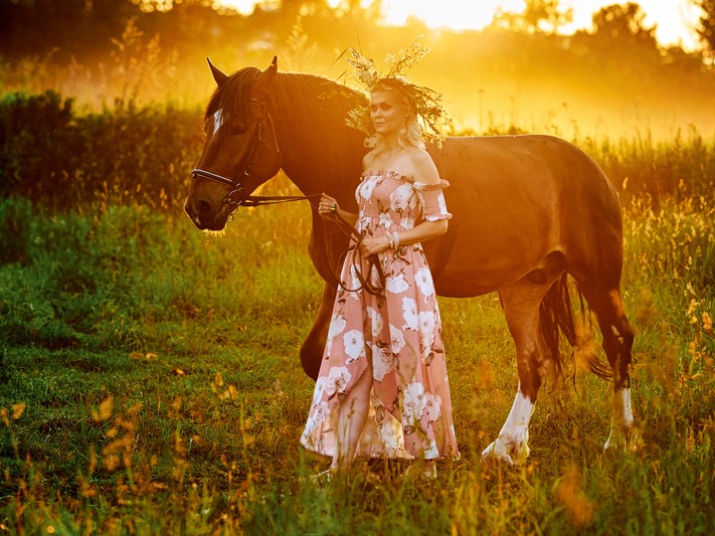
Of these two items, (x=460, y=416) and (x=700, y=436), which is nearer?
(x=700, y=436)

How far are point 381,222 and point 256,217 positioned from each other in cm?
566

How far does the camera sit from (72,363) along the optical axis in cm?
632

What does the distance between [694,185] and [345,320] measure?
23.9ft

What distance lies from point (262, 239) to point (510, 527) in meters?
6.24

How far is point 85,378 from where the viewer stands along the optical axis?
19.5ft

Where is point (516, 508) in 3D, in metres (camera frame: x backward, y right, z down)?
(-3.26, 0.66, 1.00)

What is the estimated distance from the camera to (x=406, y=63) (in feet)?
12.7

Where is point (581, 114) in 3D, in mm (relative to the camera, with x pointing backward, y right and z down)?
(-18784, 5397, -3703)

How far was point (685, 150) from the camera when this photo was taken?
9.96 m

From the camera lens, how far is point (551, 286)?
5135 millimetres

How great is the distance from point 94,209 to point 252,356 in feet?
13.6

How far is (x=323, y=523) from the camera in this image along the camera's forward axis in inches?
117

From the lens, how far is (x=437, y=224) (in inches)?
149

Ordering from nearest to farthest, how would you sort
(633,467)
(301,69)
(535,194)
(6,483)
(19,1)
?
1. (633,467)
2. (6,483)
3. (535,194)
4. (301,69)
5. (19,1)

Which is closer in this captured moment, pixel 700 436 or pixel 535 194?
pixel 700 436

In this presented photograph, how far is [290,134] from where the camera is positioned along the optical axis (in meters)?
4.18

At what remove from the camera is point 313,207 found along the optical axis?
4.28m

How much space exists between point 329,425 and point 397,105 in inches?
62.7

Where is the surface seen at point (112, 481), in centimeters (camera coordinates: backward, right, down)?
(-402, -125, 109)

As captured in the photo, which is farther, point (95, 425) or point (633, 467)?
point (95, 425)

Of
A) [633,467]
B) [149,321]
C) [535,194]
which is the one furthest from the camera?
[149,321]

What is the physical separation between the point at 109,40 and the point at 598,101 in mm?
17686
